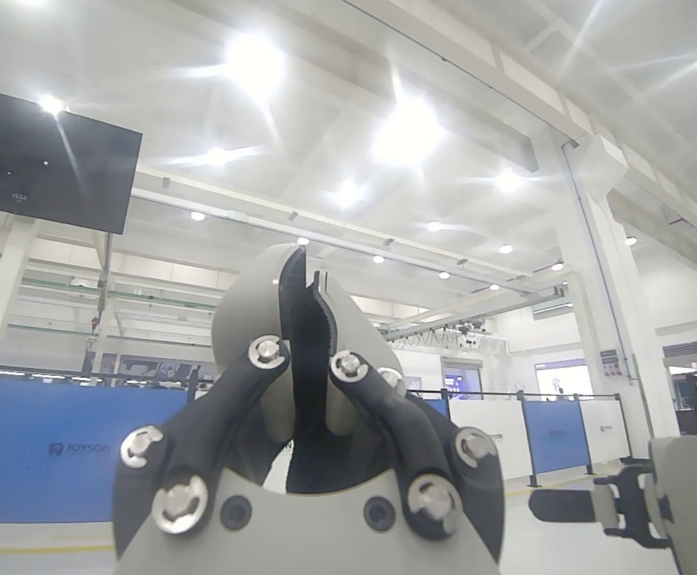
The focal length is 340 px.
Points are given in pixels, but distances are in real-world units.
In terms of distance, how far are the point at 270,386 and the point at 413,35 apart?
470.9 cm

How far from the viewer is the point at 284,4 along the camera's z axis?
364.2cm

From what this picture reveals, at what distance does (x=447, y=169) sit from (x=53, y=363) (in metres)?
7.675

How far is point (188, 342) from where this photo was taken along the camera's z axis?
7.003m

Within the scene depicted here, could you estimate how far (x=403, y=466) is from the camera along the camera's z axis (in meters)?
0.069

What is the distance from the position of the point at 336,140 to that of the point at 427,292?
443.8 centimetres

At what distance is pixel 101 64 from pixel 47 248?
393.1 cm

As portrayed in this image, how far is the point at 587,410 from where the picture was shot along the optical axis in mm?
5563

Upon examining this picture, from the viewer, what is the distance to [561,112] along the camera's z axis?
16.577 ft

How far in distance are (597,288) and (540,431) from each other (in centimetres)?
281.3

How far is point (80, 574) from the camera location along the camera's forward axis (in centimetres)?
165.4

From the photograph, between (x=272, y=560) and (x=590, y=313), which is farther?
(x=590, y=313)

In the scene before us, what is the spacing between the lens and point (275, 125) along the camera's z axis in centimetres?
471.3

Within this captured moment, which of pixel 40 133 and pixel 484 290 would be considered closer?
pixel 40 133

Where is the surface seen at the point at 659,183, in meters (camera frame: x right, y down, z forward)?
(5.661, -1.888, 6.351)

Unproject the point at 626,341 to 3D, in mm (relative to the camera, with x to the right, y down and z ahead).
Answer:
(4571, 889, 5869)

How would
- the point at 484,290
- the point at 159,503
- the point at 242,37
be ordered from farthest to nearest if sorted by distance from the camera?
the point at 484,290, the point at 242,37, the point at 159,503

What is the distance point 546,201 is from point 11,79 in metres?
8.631

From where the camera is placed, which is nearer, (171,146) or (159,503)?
(159,503)

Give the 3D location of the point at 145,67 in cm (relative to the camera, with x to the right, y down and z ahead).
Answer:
(-261.2, -284.5, 394.0)

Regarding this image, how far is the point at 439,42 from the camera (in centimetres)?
384.6

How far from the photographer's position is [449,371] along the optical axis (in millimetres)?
7628

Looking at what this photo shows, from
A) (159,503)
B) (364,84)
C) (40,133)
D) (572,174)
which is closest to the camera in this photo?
(159,503)
